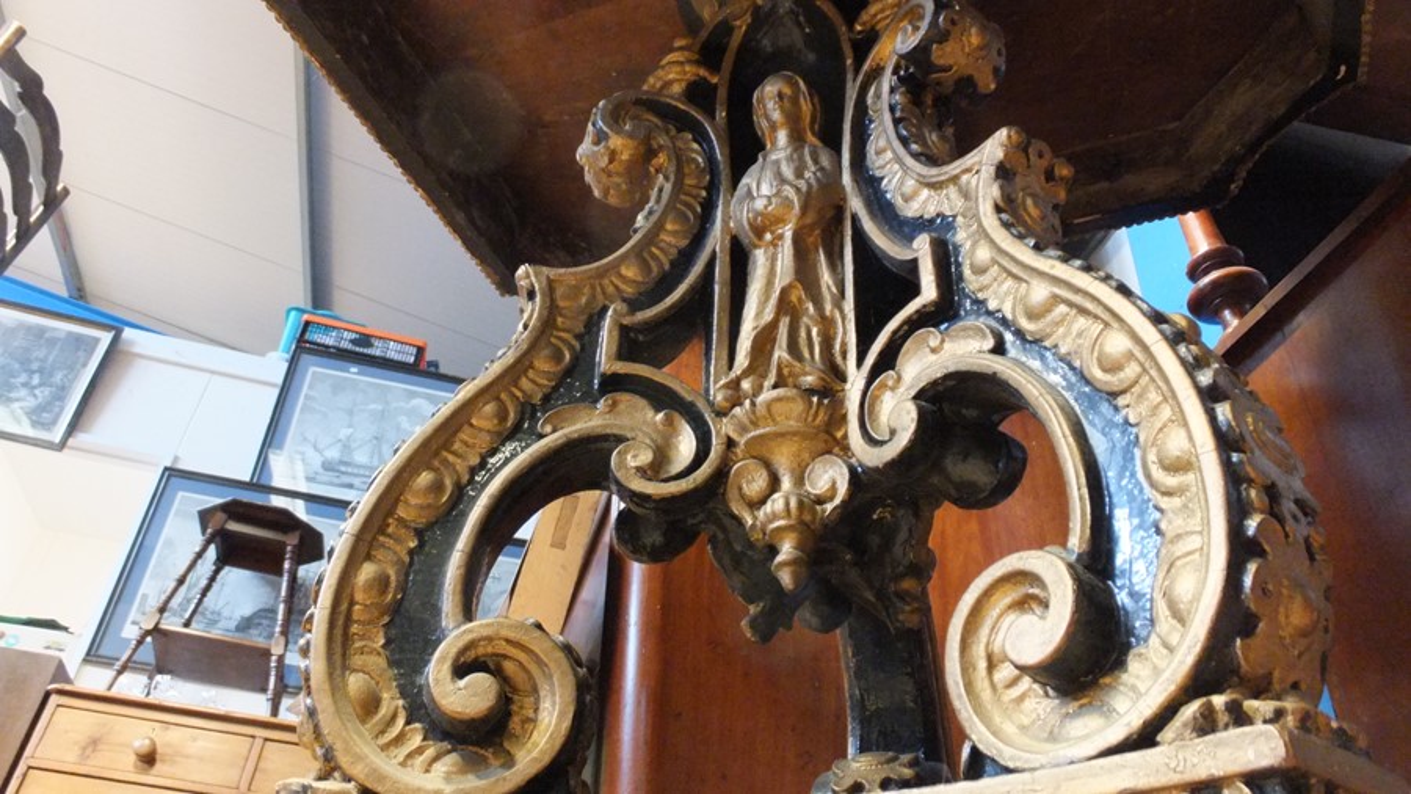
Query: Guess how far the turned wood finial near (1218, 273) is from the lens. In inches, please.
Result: 70.0
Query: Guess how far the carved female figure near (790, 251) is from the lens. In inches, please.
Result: 50.7
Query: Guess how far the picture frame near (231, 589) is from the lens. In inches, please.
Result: 133.4
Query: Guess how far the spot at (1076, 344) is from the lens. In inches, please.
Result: 42.7
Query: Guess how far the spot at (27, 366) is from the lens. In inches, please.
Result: 164.2
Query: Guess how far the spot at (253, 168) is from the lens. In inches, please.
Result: 159.7
